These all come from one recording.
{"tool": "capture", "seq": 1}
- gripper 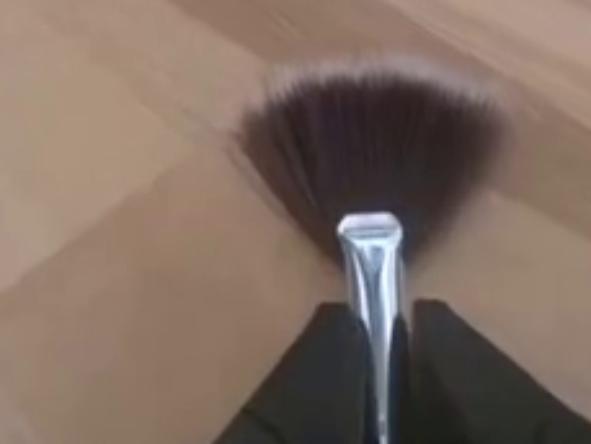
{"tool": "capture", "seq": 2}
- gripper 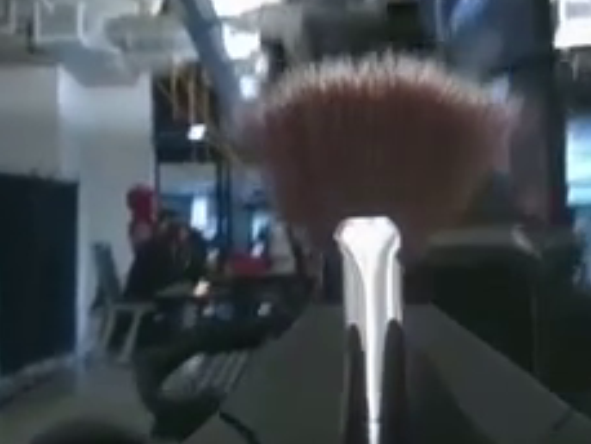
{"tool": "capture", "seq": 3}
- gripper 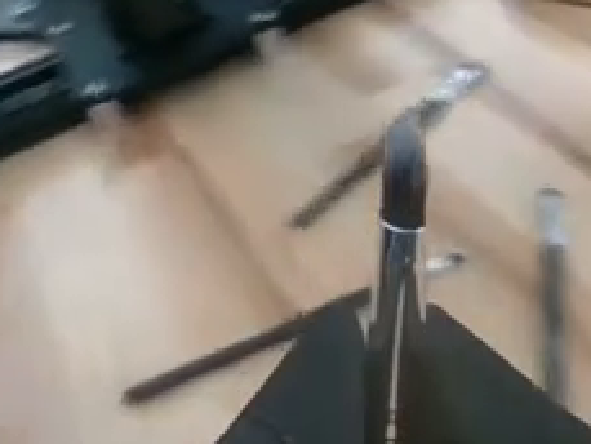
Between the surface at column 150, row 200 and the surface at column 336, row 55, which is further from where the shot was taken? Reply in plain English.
Probably the surface at column 336, row 55.

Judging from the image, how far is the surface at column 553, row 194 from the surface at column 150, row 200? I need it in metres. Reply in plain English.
Around 0.191 m.

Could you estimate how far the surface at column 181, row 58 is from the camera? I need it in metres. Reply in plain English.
That's 0.489 m.

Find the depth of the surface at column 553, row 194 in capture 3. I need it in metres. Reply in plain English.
About 0.349 m.

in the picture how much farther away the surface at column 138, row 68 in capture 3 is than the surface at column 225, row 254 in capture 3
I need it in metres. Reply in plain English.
Something like 0.117 m.

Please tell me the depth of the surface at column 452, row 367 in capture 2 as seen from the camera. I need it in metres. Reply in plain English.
Close to 0.086 m.

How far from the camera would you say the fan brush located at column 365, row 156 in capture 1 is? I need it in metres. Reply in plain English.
I'd say 0.123 m.

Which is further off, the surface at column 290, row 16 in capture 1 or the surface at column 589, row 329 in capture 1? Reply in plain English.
I'd go with the surface at column 290, row 16 in capture 1.

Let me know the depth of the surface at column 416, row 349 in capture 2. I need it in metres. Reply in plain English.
It's about 0.092 m away.

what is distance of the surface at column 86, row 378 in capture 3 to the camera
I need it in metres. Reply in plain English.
Looks like 0.334 m.

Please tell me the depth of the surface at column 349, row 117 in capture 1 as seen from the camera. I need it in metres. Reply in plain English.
I'd estimate 0.126 m.

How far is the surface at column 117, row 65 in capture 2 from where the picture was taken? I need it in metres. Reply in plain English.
That's 4.997 m.

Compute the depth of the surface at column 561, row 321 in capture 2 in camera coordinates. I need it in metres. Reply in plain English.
About 0.185 m from the camera.

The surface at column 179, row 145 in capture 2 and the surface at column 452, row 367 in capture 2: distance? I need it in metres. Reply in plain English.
About 4.960 m.

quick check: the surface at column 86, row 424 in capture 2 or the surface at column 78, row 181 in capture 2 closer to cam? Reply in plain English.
That's the surface at column 86, row 424 in capture 2.

